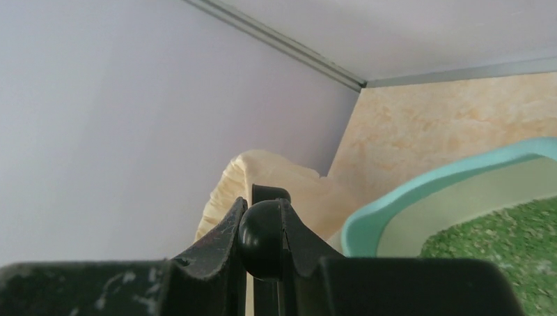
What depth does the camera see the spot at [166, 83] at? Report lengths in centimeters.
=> about 68.6 centimeters
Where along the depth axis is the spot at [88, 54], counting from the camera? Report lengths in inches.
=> about 24.6 inches
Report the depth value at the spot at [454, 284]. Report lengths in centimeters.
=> about 3.3 centimeters
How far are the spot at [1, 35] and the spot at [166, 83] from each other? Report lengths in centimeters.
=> about 30.9 centimeters
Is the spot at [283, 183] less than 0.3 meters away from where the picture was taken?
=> no
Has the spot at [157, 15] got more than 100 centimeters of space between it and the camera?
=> no
